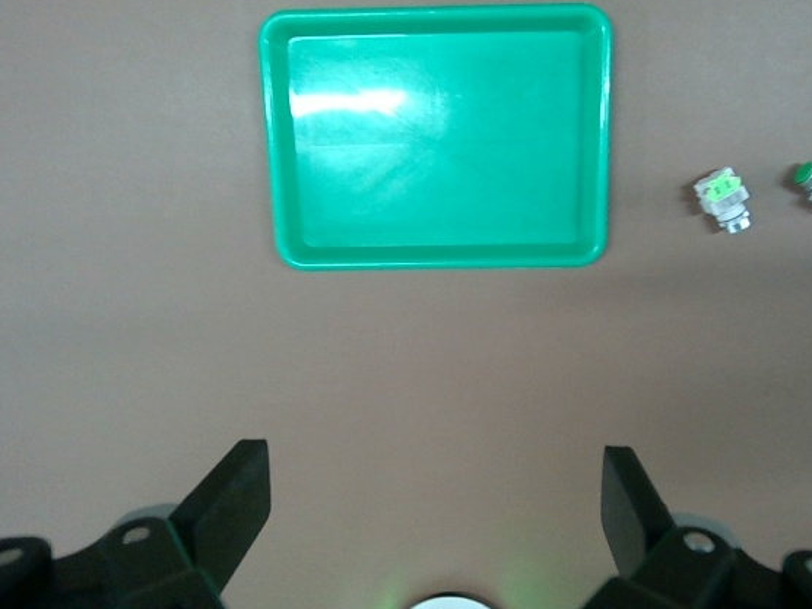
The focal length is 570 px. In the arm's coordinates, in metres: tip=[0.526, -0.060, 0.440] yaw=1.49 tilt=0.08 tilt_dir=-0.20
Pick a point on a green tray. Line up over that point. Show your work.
Green tray: at (438, 256)
Spot straight below the gripper: (466, 257)
Offset right in the picture: about -0.028 m
Offset up in the picture: about 0.001 m
Picture right, in the arm's axes = (cos(yaw), sin(yaw)) = (cos(1.49), sin(1.49)) = (0.081, 0.997)
Picture up, in the arm's axes = (-sin(yaw), cos(yaw)) = (-0.997, 0.081)
Move = offset right * picture right + offset up * picture up = -0.028 * (0.081, 0.997) + 0.001 * (-0.997, 0.081) = (-0.003, -0.028) m
Target = tip + move = (0.526, -0.060) + (-0.003, -0.028) = (0.523, -0.088) m
Distance to move = sqrt((-0.003)^2 + (-0.028)^2) = 0.028 m
Lined up to begin with (within 0.02 m)? 0.028 >= 0.02, so no
